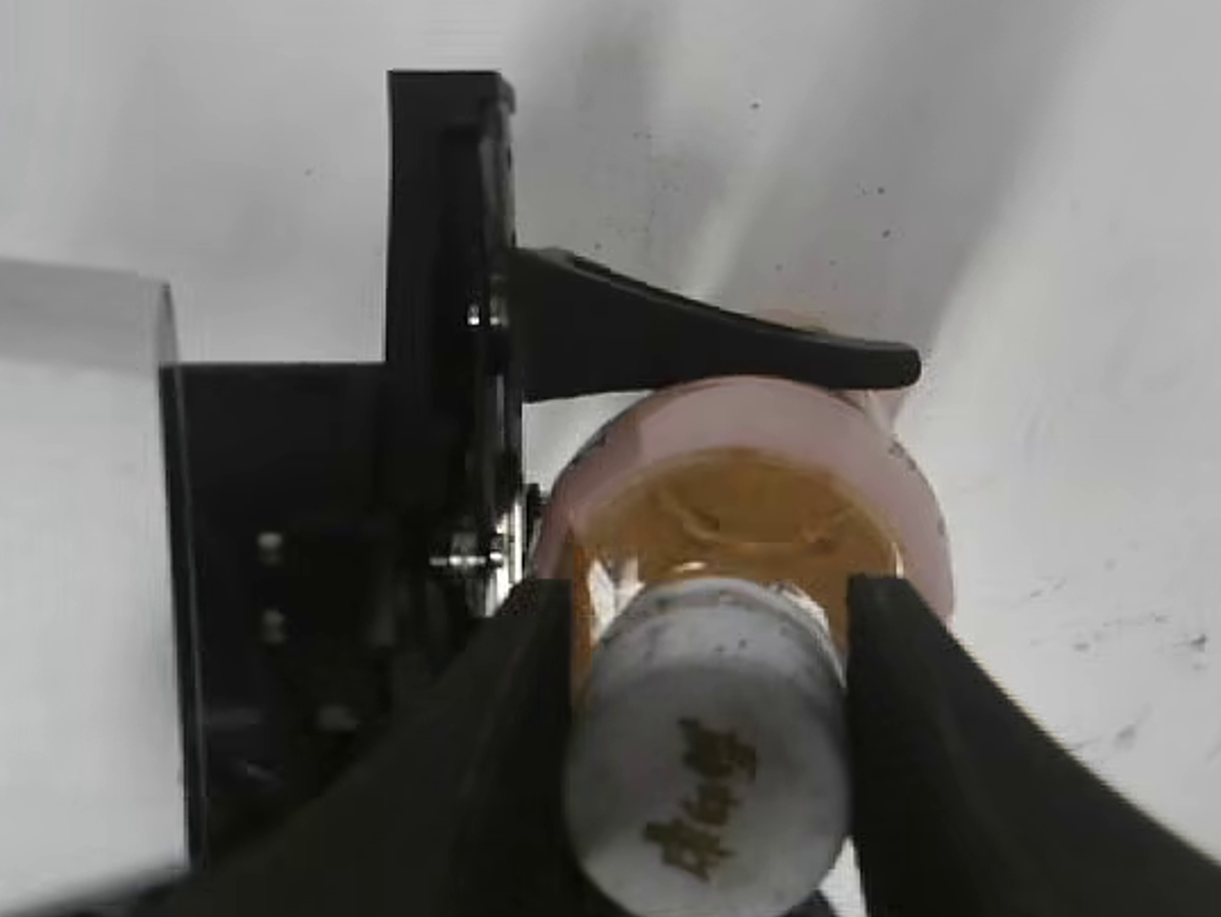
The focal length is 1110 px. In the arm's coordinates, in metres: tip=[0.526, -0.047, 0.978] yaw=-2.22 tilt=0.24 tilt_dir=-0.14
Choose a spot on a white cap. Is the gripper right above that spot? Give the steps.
White cap: pixel (706, 788)
Where the gripper would land: (713, 661)
Gap right in the picture ≈ 0.001 m
Gap up in the picture ≈ -0.007 m
Picture right, in the arm's axes = (cos(yaw), sin(yaw)) = (cos(-2.22), sin(-2.22)) = (-0.605, -0.797)
Picture up, in the arm's axes = (-sin(yaw), cos(yaw)) = (0.797, -0.605)
Move = gap right · picture right + gap up · picture up = 0.001 · (-0.605, -0.797) + (-0.007) · (0.797, -0.605) = (-0.006, 0.003) m
Goal = tip + move = (0.526, -0.047) + (-0.006, 0.003) = (0.520, -0.044) m
Length of the move = √((-0.006)² + 0.003²) = 0.007 m
Lined up (within 0.02 m)? 0.007 < 0.02, so yes
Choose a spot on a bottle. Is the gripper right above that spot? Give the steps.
Bottle: pixel (711, 525)
Where the gripper would land: (713, 661)
Gap right in the picture ≈ -0.003 m
Gap up in the picture ≈ 0.006 m
Picture right, in the arm's axes = (cos(yaw), sin(yaw)) = (cos(-2.22), sin(-2.22)) = (-0.605, -0.797)
Picture up, in the arm's axes = (-sin(yaw), cos(yaw)) = (0.797, -0.605)
Move = gap right · picture right + gap up · picture up = -0.003 · (-0.605, -0.797) + 0.006 · (0.797, -0.605) = (0.007, -0.001) m
Goal = tip + move = (0.526, -0.047) + (0.007, -0.001) = (0.533, -0.048) m
Length of the move = √(0.007² + (-0.001)²) = 0.007 m
Lined up (within 0.02 m)? 0.007 < 0.02, so yes
